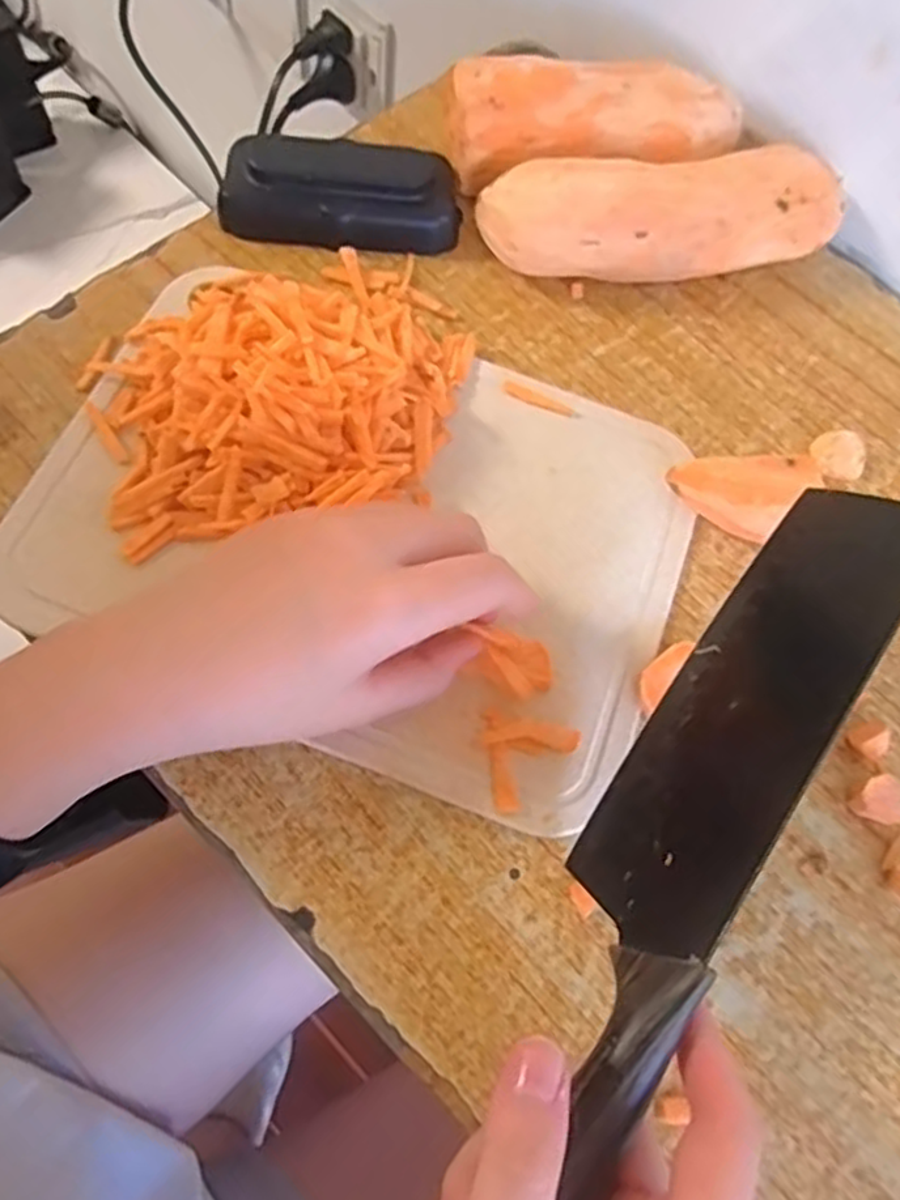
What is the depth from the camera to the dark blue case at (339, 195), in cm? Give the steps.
Edges: (219, 186), (458, 202)
Physical size across the line of sight ≈ 10.1 cm
Size in the image = √((458 - 219)² + (202 - 186)²) = 240 px
Focal length ≈ 810 px
Depth = focal length × physical size / size in the image = 810 × 10.1 / 240 = 34.1 cm
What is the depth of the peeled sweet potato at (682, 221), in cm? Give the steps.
Edges: (477, 228), (844, 205)
Physical size across the line of sight ≈ 15.6 cm
Size in the image = √((844 - 477)² + (228 - 205)²) = 368 px
Depth = focal length × physical size / size in the image = 810 × 15.6 / 368 = 34.3 cm
